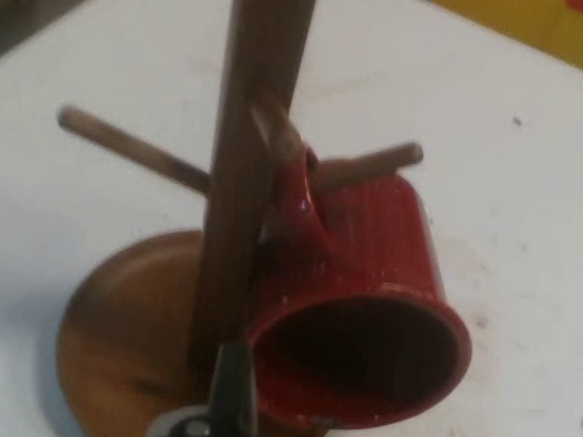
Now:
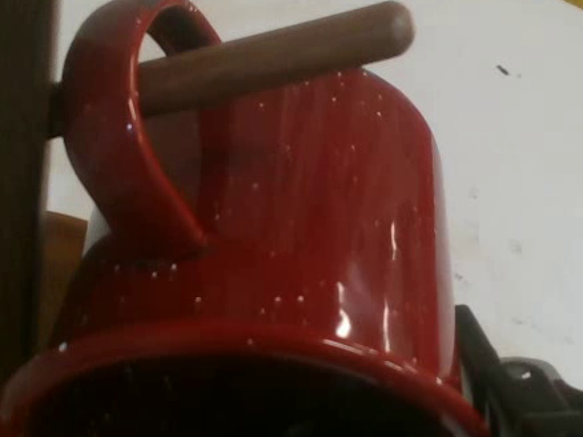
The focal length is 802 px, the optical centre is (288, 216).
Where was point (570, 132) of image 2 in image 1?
[564, 165]
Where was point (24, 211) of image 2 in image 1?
[254, 237]
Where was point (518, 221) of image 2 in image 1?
[523, 230]
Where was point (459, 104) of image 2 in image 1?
[483, 149]
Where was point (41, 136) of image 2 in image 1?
[267, 200]
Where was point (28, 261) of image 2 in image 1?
[252, 255]
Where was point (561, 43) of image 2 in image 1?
[561, 98]
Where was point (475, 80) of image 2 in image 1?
[495, 130]
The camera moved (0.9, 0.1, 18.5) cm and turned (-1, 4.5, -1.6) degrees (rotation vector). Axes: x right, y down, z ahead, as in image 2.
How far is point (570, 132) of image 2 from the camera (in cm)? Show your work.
In image 1: (564, 165)
Lens distortion: small
With the camera's turn undone = (564, 165) rotated by (1, -4.5, 1.6) degrees = (497, 159)
Parallax in x = 497 - 570 = -73 px
Pixels from centre = 497 - 288 = 209 px
Depth = (focal length × move right - pixels from centre × move ahead) / parallax = (802 × 0.9 - 209 × 18.5) / (-73) = (721.8 - 3866.5) / (-73) = -3144.7 / (-73) = 43.1 cm
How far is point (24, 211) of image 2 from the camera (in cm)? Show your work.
In image 1: (254, 237)
Lens distortion: small
With the camera's turn undone = (254, 237) rotated by (1, -4.5, 1.6) degrees = (190, 221)
Parallax in x = 190 - 24 = 166 px
Pixels from centre = 190 - 288 = -98 px
Depth = (focal length × move right - pixels from centre × move ahead) / parallax = (802 × 0.9 - (-98) × 18.5) / 166 = (721.8 - (-1813)) / 166 = 2534.8 / 166 = 15.3 cm
